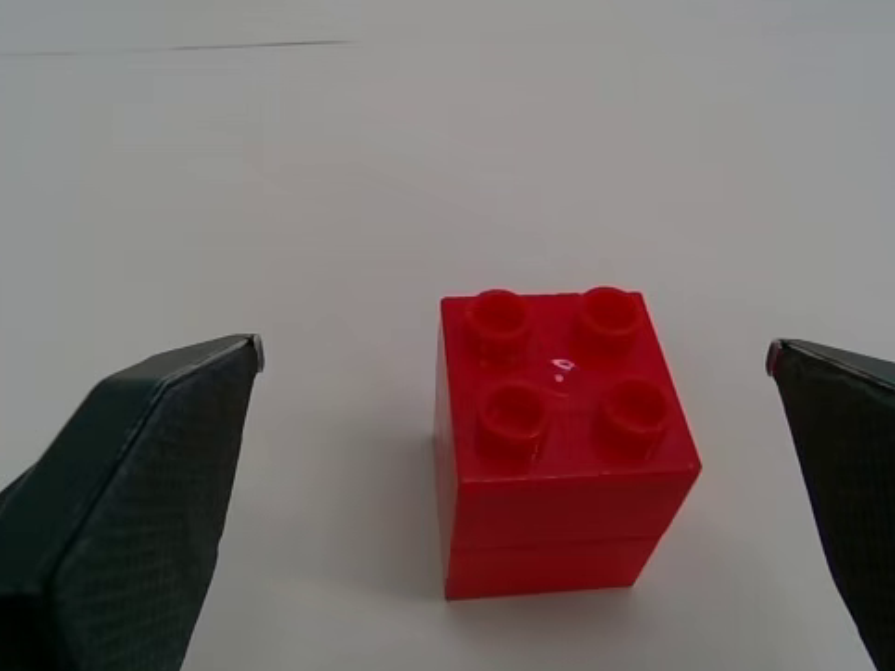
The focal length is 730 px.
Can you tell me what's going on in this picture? A red toy building block sits on a pale, plain surface between the two dark fingers of a gripper.
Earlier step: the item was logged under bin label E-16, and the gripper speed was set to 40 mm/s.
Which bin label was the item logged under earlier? Bin label E-16
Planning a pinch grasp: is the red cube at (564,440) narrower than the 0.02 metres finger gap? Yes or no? No
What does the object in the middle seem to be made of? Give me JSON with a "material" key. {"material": "shiny plastic"}
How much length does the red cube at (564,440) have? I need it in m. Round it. About 0.05 metres
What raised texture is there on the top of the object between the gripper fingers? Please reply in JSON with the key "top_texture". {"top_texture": "four round studs with hollow centres, in a two-by-two layout"}
